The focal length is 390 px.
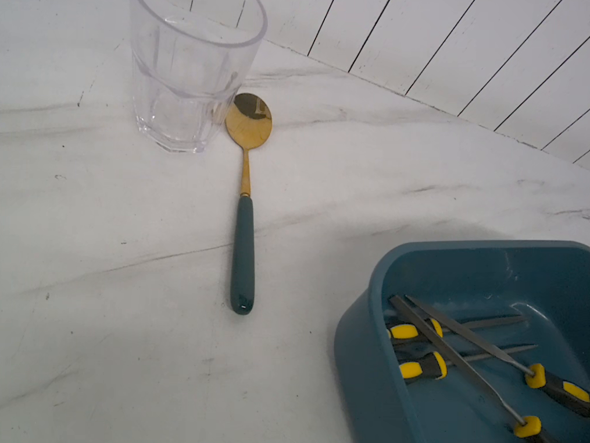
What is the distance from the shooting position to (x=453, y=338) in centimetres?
29.9

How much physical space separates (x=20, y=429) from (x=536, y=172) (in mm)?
556

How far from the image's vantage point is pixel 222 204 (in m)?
0.279

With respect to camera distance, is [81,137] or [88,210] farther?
[81,137]

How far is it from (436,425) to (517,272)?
127 millimetres

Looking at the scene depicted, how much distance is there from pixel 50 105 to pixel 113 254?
0.118 meters

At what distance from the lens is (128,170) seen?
25.9 cm

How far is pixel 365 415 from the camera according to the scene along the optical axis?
210 mm

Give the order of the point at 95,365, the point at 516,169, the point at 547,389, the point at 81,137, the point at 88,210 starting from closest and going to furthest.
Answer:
1. the point at 95,365
2. the point at 88,210
3. the point at 81,137
4. the point at 547,389
5. the point at 516,169

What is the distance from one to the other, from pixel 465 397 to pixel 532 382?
0.062 metres

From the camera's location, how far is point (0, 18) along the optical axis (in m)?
0.282

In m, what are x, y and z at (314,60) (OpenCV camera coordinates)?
(0.016, -0.155, 0.439)

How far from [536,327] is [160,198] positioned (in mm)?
310

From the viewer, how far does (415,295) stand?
0.947ft

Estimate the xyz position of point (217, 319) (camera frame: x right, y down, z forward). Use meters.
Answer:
(-0.047, 0.056, 0.228)

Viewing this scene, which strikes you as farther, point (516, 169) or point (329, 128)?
point (516, 169)

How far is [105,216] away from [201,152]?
0.093 m

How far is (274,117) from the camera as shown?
361 millimetres

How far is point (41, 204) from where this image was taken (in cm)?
21.7

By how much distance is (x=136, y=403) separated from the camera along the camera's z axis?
18.2 centimetres

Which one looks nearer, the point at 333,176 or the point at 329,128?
the point at 333,176

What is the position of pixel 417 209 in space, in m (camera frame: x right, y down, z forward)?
(0.106, -0.007, 0.377)

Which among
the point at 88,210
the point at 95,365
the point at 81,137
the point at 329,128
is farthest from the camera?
the point at 329,128
